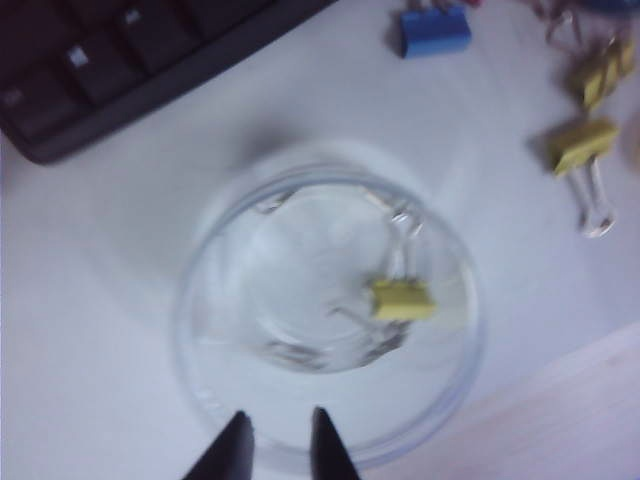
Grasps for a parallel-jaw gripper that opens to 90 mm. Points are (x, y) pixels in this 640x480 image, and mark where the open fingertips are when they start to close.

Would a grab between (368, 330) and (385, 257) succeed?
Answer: Yes

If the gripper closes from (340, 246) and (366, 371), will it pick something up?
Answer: No

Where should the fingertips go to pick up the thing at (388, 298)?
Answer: [[394, 332], [403, 261]]

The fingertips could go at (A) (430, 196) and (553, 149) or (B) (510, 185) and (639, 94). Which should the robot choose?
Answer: B

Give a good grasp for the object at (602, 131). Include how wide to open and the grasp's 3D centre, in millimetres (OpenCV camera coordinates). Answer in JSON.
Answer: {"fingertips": [[517, 171], [638, 117]], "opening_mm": 56, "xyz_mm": [106, -41, 194]}

